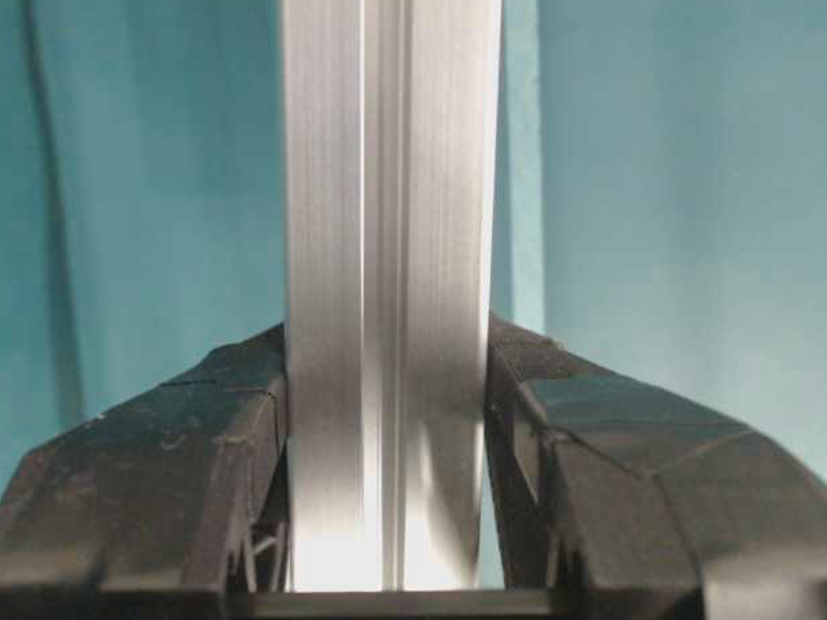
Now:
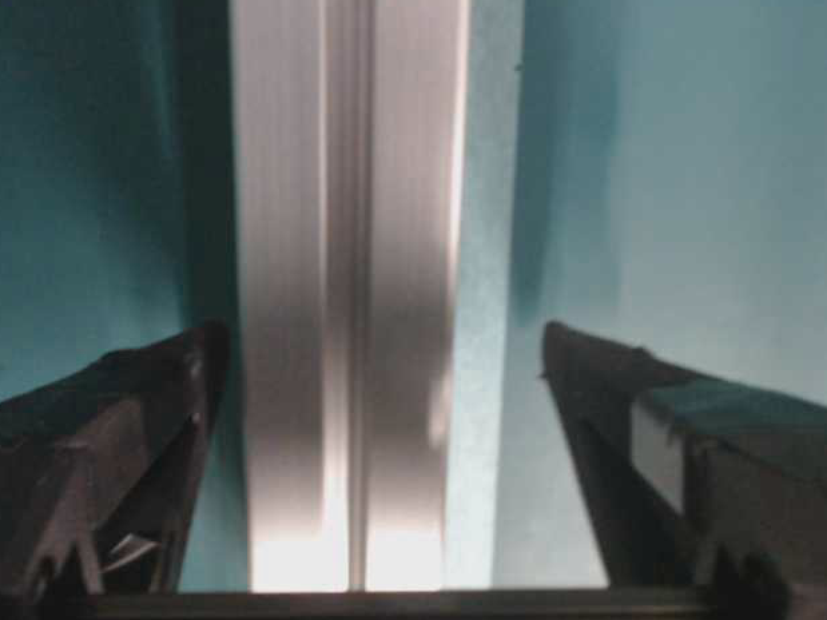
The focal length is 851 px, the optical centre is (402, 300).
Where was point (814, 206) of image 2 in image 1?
[687, 137]
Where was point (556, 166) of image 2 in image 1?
[557, 125]
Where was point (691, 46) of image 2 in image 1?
[618, 64]
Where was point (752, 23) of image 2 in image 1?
[647, 51]
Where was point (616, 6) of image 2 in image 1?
[581, 48]
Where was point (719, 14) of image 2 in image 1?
[630, 48]
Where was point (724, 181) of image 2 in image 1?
[641, 128]
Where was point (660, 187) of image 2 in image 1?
[609, 133]
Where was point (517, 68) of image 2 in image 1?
[536, 81]
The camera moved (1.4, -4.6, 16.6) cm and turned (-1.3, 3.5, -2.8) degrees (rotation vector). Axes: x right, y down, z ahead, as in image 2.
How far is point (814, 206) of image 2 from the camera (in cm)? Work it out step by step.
Match in image 1: (687, 137)
Lens distortion: small
With the camera's turn undone = (687, 137) rotated by (1.3, -3.5, 2.8) degrees = (639, 133)
Parallax in x = 639 − 814 = -175 px
Pixels from centre = 639 − 402 = 237 px
Depth = (focal length × move right − pixels from centre × move ahead) / parallax = (851 × 1.4 − 237 × 16.6) / (-175) = (1191.4 − 3934.2) / (-175) = -2742.8 / (-175) = 15.7 cm
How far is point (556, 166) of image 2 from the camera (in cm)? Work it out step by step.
Match in image 1: (557, 125)
Lens distortion: small
With the camera's turn undone = (557, 125) rotated by (1.3, -3.5, 2.8) degrees = (513, 113)
Parallax in y = 113 − 166 = -53 px
Pixels from centre = 113 − 300 = -187 px
Depth = (focal length × move down − pixels from centre × move ahead) / parallax = (851 × (-4.6) − (-187) × 16.6) / (-53) = (-3914.6 − (-3104.2)) / (-53) = -810.4 / (-53) = 15.3 cm
